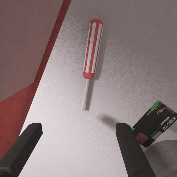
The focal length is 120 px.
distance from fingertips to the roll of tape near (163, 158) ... 18.3 centimetres
